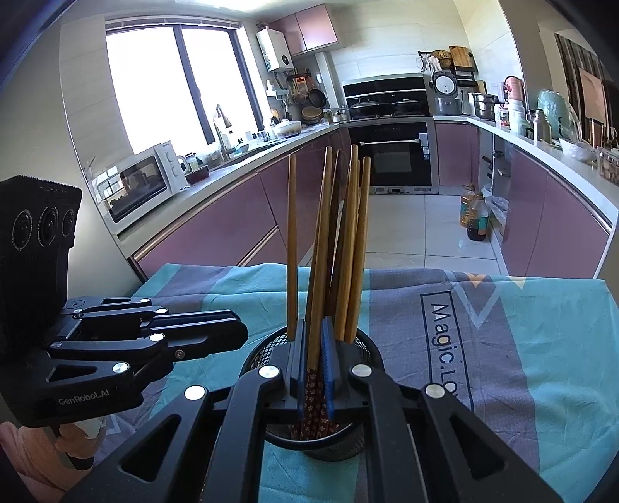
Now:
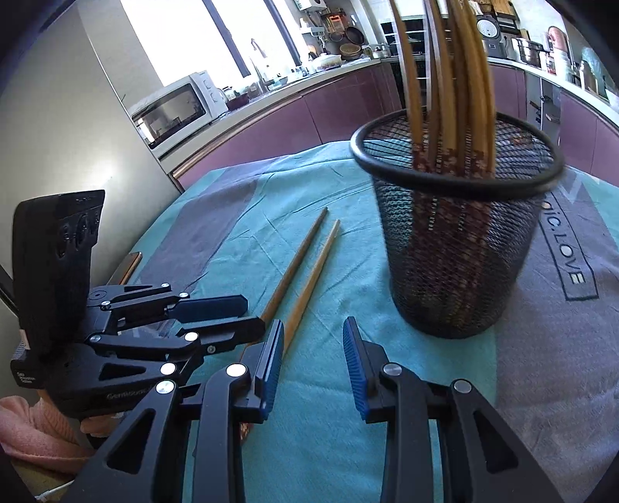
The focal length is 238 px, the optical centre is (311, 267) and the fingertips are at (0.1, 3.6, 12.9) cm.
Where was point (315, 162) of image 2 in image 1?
[249, 290]
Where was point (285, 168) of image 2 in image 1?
[226, 290]
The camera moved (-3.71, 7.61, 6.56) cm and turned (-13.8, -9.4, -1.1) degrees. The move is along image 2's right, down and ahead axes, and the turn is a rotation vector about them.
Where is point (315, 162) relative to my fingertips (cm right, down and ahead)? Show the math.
Match in image 1: (249, 290)
Lens distortion: too large to triangulate
Depth ≈ 26.4 cm
Right of the camera ≈ 0.5 cm
Down from the camera ≈ -12.6 cm
Offset = (right, down, depth) - fingertips = (0.5, -12.6, 26.4) - (0.1, 3.6, 12.9) = (0.4, -16.2, 13.5) cm
Between the fingers? no
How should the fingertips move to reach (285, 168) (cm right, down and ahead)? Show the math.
Match in image 1: (226, 290)
Lens distortion: too large to triangulate
Depth ≈ 28.2 cm
Right of the camera ≈ -3.3 cm
Down from the camera ≈ -12.7 cm
Offset = (right, down, depth) - fingertips = (-3.3, -12.7, 28.2) - (0.1, 3.6, 12.9) = (-3.4, -16.3, 15.3) cm
Between the fingers? no
